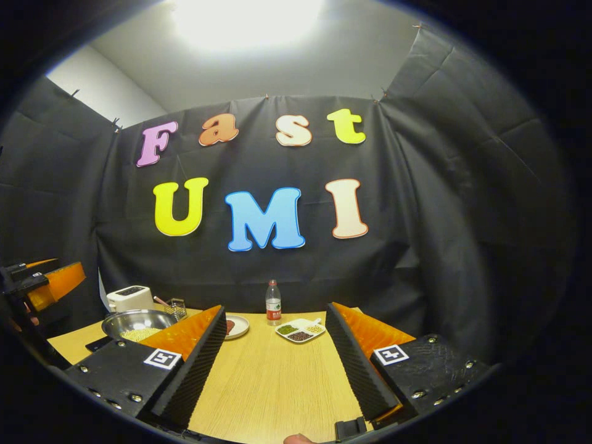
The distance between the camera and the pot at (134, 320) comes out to 43.2 cm.
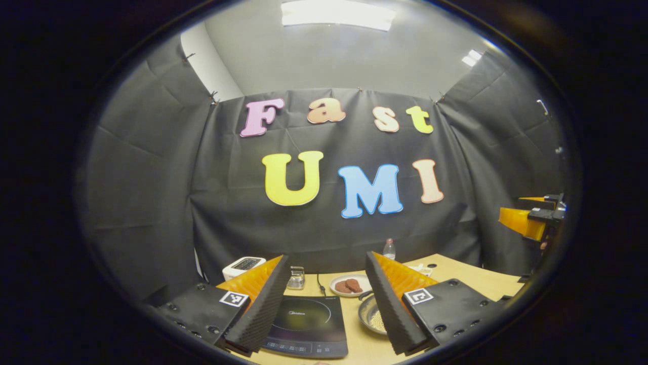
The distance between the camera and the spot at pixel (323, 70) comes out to 181.2 cm.
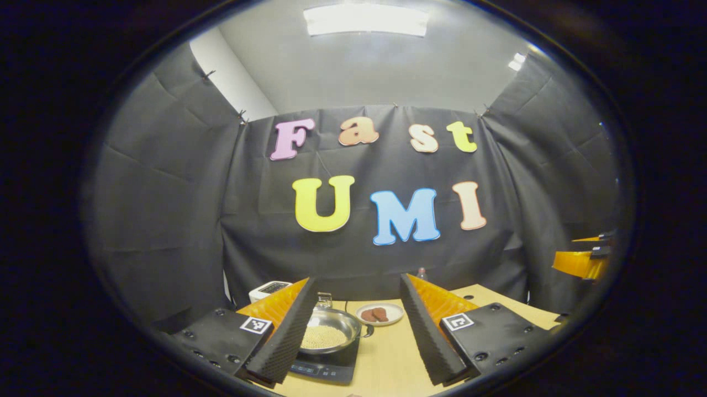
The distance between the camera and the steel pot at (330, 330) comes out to 45.0 cm.
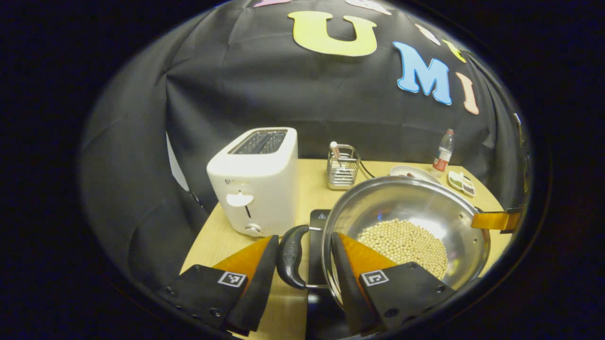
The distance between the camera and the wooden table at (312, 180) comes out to 45.6 cm.
